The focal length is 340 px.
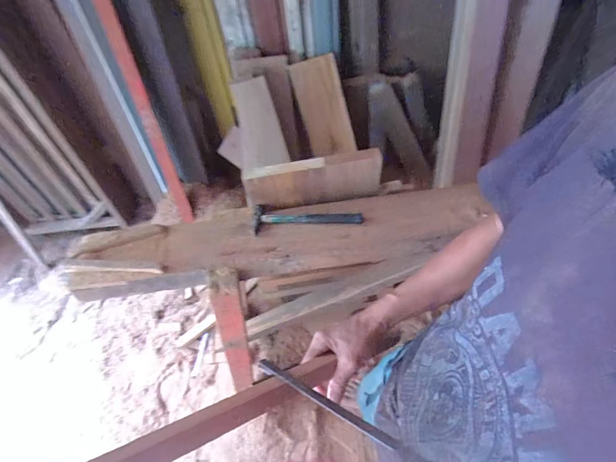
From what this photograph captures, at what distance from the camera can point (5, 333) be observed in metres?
1.400

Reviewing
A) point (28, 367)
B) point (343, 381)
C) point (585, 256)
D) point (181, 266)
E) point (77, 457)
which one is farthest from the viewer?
point (28, 367)

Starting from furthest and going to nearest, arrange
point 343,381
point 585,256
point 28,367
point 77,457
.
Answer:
point 28,367
point 77,457
point 343,381
point 585,256

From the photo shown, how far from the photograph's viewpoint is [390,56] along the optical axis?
1.271 m

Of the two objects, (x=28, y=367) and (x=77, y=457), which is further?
(x=28, y=367)

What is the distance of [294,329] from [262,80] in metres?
0.923

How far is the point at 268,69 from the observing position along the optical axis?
1221 mm

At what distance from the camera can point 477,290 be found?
277mm

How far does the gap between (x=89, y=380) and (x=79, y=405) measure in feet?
0.296

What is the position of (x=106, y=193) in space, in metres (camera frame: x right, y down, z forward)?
(-0.925, -0.165, 1.574)

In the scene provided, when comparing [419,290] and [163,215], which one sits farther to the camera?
[163,215]

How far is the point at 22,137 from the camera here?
4.352 ft

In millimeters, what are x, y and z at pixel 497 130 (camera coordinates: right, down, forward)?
(632, -331, 1150)

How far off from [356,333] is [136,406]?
112.3 cm

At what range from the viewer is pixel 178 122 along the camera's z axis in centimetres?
134.3

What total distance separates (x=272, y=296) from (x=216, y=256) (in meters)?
0.477

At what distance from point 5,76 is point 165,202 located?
25.41 inches

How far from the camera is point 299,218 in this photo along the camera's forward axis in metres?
0.794

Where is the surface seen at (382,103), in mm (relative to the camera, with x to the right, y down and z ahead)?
(321, -541, 1498)

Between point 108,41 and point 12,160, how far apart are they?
65.5 cm

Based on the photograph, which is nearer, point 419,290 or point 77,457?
point 419,290

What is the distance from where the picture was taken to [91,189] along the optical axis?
1546 millimetres

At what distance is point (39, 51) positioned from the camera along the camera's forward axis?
1121 millimetres
